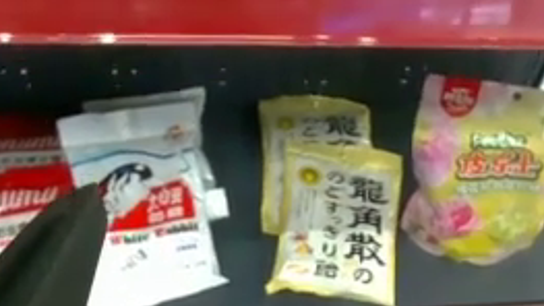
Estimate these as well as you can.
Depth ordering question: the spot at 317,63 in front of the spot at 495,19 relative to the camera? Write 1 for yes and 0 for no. 0
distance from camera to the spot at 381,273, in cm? 69.1
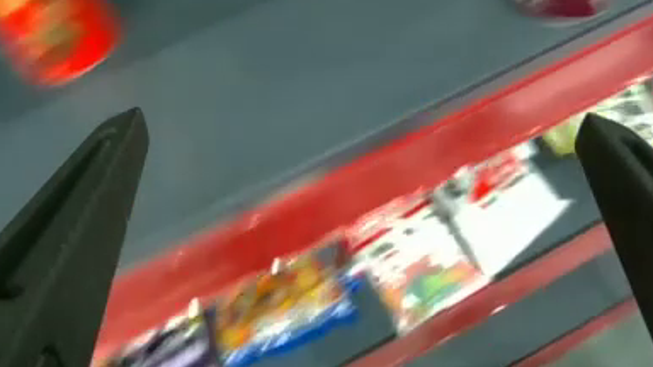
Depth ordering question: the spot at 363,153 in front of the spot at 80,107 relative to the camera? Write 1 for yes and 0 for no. 1
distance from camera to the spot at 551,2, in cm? 32.4
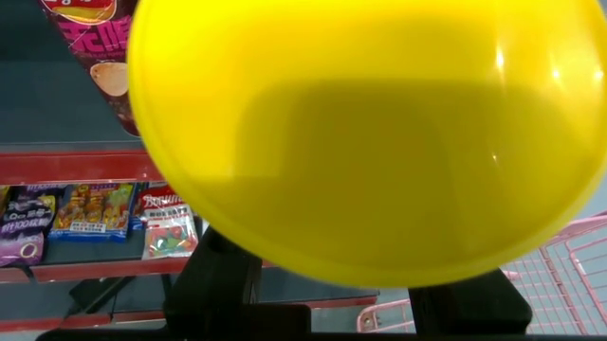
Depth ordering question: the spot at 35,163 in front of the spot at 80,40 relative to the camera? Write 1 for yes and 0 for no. 0
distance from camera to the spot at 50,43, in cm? 42.7
